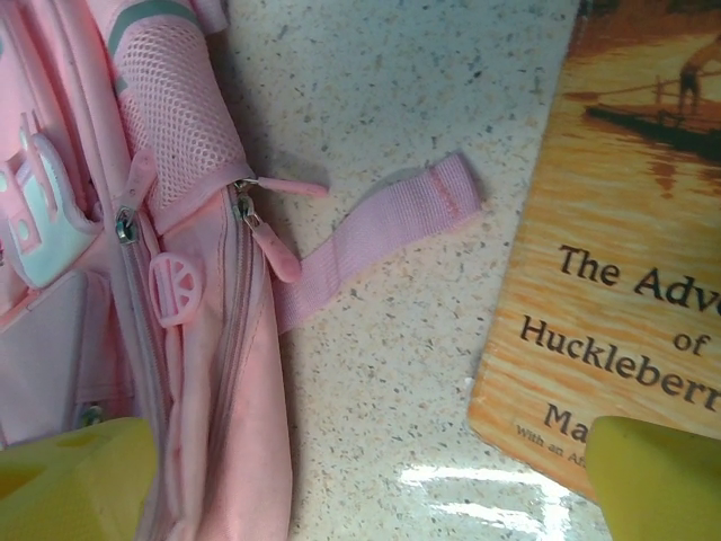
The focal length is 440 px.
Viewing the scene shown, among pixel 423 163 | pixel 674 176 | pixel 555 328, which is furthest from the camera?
pixel 423 163

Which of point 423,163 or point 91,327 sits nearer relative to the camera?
point 423,163

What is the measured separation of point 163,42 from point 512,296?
18.1 centimetres

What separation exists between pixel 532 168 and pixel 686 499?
4.40 inches

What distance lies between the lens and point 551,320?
134mm

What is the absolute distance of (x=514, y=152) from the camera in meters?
0.154

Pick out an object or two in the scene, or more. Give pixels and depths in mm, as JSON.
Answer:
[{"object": "orange paperback book", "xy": [631, 225], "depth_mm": 119}]

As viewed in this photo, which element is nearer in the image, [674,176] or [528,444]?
[674,176]

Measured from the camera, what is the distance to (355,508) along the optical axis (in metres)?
0.218

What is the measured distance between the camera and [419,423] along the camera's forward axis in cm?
19.0

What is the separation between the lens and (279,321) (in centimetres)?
23.0

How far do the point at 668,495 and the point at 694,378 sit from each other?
0.060 meters

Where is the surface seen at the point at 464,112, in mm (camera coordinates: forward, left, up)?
(163, -38, 60)

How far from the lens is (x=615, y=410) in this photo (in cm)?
12.6

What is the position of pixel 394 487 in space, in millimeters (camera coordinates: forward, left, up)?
(202, -15, -98)

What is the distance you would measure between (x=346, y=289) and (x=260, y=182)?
63 millimetres

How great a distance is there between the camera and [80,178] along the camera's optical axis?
237 mm

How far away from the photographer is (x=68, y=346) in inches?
8.64
